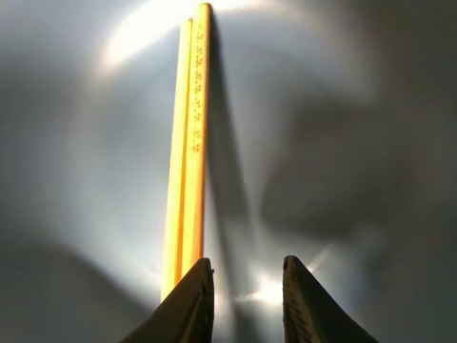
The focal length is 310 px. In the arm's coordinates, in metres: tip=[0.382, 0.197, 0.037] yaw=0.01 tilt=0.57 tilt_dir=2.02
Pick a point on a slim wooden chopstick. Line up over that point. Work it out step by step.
Slim wooden chopstick: pixel (183, 244)
Where the gripper would land: (266, 256)
Gap right in the image: about -0.024 m
Gap up in the image: about 0.009 m
Image right, in the arm's axes = (cos(yaw), sin(yaw)) = (cos(0.01), sin(0.01)) = (1.000, 0.010)
Image up, in the arm's axes = (-sin(yaw), cos(yaw)) = (-0.010, 1.000)
Move = gap right * image right + gap up * image up = -0.024 * (1.000, 0.010) + 0.009 * (-0.010, 1.000) = (-0.024, 0.009) m
Target = tip + move = (0.382, 0.197) + (-0.024, 0.009) = (0.358, 0.206) m
Distance to move = sqrt((-0.024)^2 + 0.009^2) = 0.026 m
Lined up before the move (within 0.02 m)? 0.026 >= 0.02, so no
